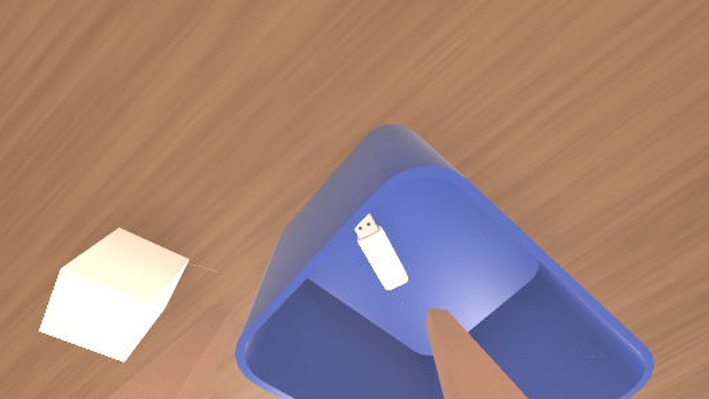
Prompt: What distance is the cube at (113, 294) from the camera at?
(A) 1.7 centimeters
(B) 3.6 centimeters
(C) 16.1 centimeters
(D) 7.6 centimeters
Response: (C)

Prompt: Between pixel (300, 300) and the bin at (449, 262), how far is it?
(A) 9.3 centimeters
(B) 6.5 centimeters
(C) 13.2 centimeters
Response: (A)

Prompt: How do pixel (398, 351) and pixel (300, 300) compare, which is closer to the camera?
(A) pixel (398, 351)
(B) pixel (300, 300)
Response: (B)

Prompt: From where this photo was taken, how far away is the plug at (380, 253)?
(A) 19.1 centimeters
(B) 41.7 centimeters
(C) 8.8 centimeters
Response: (A)

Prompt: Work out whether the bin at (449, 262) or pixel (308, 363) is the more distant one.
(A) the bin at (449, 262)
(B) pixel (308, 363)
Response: (A)

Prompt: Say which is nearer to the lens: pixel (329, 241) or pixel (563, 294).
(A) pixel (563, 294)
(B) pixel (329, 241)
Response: (B)

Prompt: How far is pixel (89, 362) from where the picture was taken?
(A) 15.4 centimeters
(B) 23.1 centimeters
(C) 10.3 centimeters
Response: (B)

